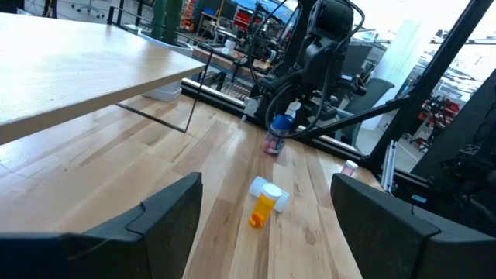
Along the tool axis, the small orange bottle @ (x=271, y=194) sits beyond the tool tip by 7 inches.
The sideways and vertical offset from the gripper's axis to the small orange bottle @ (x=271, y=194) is 1 inch to the right and 5 inches down.
